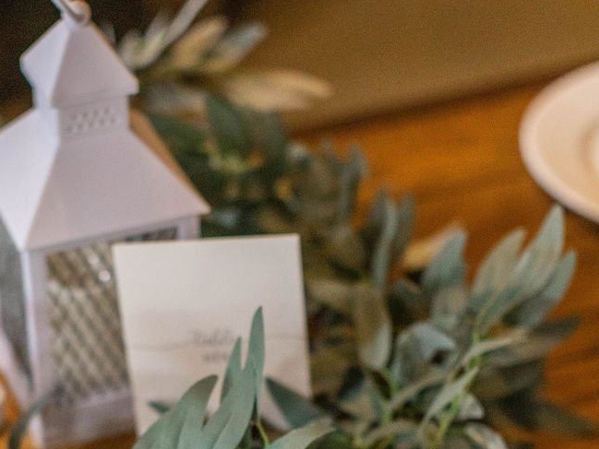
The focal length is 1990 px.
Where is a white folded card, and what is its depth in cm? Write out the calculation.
Position in the image: (209, 313)
Edge pixels: (123, 333), (303, 289)
Apparent size = √((303 - 123)² + (333 - 289)²) = 185 px
Real size ≈ 9.8 cm
Depth = focal length · real size / apparent size = 1990 · 9.8 / 185 = 105.4 cm
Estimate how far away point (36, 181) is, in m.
1.04
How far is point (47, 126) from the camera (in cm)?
104.1
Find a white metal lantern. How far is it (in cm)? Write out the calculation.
Position in the image: (74, 225)
Edge pixels: (56, 445), (82, 4)
Apparent size = √((82 - 56)² + (445 - 4)²) = 442 px
Real size ≈ 23.4 cm
Depth = focal length · real size / apparent size = 1990 · 23.4 / 442 = 105.4 cm
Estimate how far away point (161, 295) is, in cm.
105.2
